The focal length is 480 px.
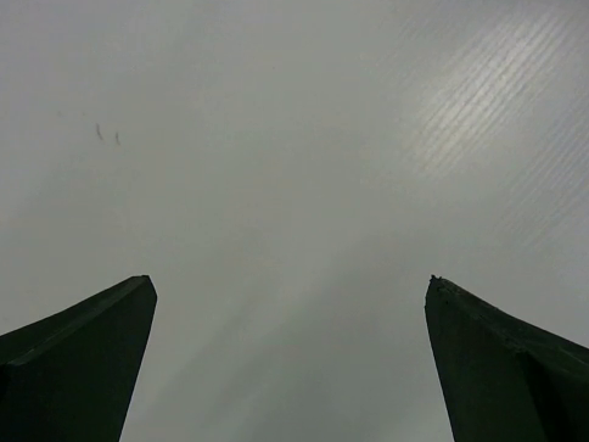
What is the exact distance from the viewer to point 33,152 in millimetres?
386

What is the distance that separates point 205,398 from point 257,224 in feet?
0.454

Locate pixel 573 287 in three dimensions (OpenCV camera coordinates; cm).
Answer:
(17.9, 4.3, 29.8)

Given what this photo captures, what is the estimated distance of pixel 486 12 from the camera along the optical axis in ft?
0.999

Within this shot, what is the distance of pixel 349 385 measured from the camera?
333mm

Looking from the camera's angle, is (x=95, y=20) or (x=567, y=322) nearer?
(x=567, y=322)

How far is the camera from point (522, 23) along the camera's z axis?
30.0 centimetres

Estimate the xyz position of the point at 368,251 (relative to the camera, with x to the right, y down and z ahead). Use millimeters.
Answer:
(51, 21, 327)

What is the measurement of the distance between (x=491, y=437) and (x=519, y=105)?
0.853ft

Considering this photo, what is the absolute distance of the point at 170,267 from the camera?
1.185 ft

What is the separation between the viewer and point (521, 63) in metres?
0.301

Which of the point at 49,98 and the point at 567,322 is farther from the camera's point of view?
the point at 49,98

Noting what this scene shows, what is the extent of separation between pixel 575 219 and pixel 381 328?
143 millimetres

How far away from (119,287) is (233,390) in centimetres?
24.7

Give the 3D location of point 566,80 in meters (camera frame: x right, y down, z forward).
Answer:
(0.171, -0.088, 0.295)

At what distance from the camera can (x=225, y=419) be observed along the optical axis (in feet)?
1.164

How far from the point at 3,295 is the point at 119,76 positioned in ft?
0.675

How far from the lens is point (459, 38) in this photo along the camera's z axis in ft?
1.013

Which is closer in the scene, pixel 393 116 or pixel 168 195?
pixel 393 116

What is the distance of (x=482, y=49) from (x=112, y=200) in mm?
286

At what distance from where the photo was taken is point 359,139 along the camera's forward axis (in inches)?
12.83
